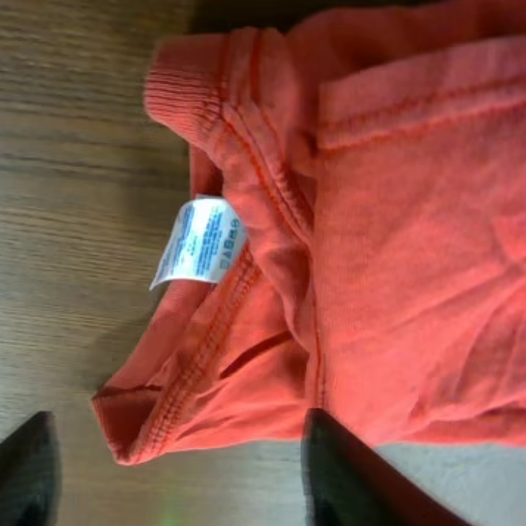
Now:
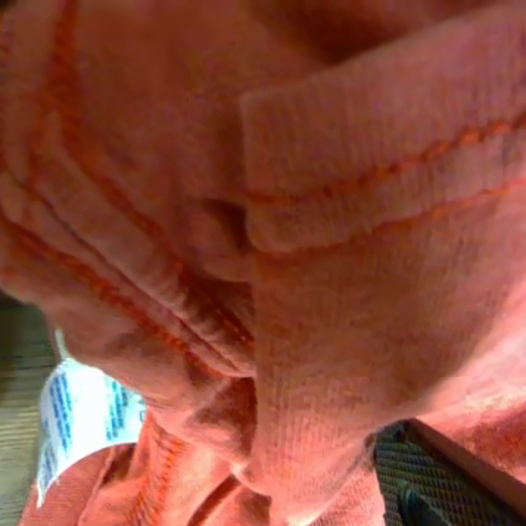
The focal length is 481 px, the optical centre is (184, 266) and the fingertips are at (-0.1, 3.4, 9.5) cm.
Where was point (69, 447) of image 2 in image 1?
[176, 264]
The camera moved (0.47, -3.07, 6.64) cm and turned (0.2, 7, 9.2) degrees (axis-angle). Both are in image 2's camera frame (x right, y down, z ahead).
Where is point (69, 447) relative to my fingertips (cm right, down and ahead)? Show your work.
Same point in image 1: (176, 264)
Lens distortion: small
Corrected for the turn = (176, 264) rotated by (-0.2, -7, -9.2) degrees = (117, 272)
Shift in y = 272 - 447 = -175 px
Pixels from centre = 272 - 266 = 6 px
Depth = (focal length × move down - pixels from centre × move ahead) / shift = (481 × (-3.07) - 6 × 6.64) / (-175) = (-1476.67 - 39.84) / (-175) = -1516.51 / (-175) = 8.7 cm
Right of the camera = (x - centre x) × depth / focal length = (69 - 184) × 8.7 / 481 = -2.1 cm
Down from the camera = (y - centre y) × depth / focal length = (447 - 266) × 8.7 / 481 = 3.3 cm
From the fingertips = (right, down, depth) - fingertips = (-2.1, 3.3, 8.7) - (-0.1, 3.4, 9.5) = (-2.0, -0.1, -0.8) cm
Would the fingertips close on that exact spot? yes
